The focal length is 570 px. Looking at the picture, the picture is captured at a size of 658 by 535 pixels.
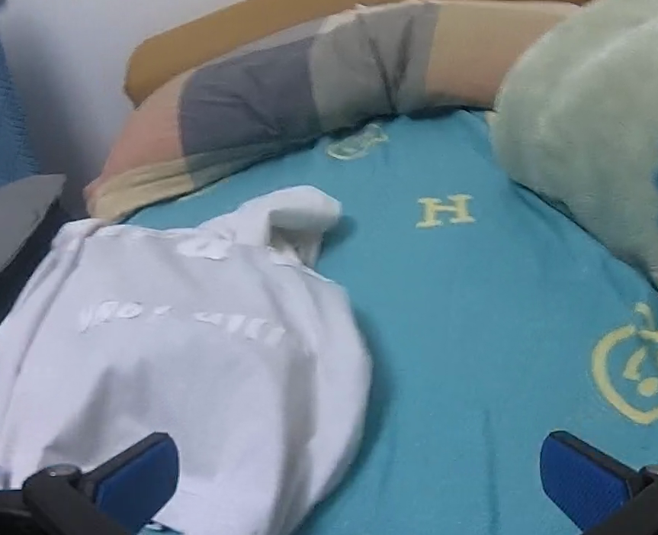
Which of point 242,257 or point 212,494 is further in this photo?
point 242,257

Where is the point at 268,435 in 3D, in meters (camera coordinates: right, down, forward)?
(-0.025, 0.068, 0.222)

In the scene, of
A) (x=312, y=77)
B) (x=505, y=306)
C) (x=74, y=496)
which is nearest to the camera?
(x=74, y=496)

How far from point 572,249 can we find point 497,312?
0.247 feet

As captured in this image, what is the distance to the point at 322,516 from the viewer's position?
0.22m

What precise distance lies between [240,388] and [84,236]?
18.7cm

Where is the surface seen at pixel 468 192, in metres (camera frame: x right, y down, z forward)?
(0.109, -0.060, 0.434)

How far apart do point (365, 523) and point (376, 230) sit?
24.9 centimetres

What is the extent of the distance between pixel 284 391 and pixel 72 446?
10.9 centimetres

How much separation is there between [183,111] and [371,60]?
0.732 ft

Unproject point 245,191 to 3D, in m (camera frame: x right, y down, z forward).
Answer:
(-0.086, -0.079, 0.578)

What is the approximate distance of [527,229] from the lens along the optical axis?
0.37 meters

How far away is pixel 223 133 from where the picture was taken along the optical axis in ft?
2.02

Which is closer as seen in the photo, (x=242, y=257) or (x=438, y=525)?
(x=438, y=525)

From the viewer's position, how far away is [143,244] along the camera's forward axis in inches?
13.05

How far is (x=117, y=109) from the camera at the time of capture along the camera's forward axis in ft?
3.60

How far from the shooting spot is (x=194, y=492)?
0.745 ft

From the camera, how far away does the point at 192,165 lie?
620mm

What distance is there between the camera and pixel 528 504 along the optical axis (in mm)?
199

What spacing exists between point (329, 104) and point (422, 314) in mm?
355

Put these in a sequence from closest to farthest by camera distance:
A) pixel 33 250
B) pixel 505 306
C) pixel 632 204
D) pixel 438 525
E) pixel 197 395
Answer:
pixel 438 525
pixel 197 395
pixel 632 204
pixel 505 306
pixel 33 250

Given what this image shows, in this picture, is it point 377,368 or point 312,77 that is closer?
point 377,368

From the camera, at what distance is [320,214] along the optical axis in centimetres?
40.5
